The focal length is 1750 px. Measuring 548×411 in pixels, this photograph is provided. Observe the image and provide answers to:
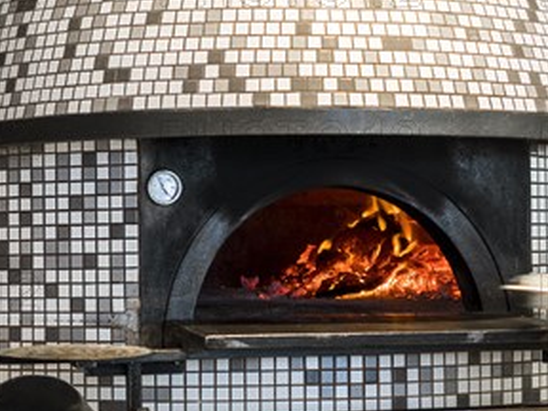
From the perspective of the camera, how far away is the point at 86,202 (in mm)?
3059

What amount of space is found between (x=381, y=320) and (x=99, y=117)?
0.60 meters

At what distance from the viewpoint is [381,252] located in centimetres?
336

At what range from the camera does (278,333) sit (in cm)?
278

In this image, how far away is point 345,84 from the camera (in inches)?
117

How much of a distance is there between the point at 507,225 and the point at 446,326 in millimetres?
404

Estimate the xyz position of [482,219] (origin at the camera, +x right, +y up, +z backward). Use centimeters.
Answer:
(38, -3, -319)

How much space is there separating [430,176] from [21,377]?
0.86 meters

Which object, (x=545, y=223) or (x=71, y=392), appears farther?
(x=545, y=223)

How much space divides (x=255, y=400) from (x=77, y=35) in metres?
0.71

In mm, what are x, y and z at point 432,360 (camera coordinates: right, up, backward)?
(280, -273, -3075)

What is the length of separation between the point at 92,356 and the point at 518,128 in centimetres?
86

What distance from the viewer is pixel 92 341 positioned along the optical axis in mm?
3061

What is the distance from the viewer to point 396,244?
11.0 ft

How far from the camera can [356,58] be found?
301cm

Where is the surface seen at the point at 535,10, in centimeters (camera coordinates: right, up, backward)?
(49, 37, -326)

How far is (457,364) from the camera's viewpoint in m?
3.09

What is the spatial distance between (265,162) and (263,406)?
426 mm

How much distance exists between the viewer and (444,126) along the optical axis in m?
3.00

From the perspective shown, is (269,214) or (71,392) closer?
(71,392)
